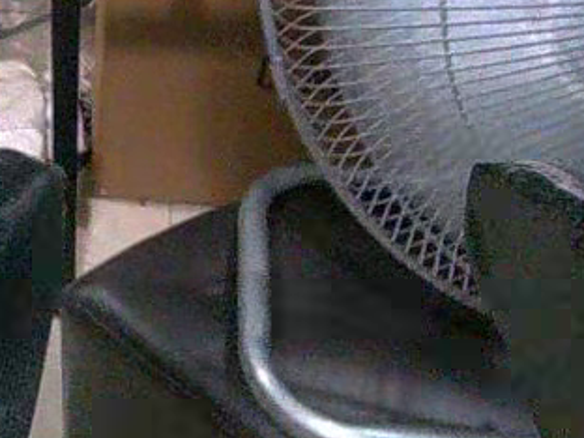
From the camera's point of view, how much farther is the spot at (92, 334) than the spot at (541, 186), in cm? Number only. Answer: 43.9
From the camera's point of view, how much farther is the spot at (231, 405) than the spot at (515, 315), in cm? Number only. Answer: 38.7
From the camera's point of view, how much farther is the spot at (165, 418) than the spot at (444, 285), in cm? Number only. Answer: 9.2
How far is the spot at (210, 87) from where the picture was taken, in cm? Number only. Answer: 82.7
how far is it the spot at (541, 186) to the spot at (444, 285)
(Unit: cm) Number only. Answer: 35.4
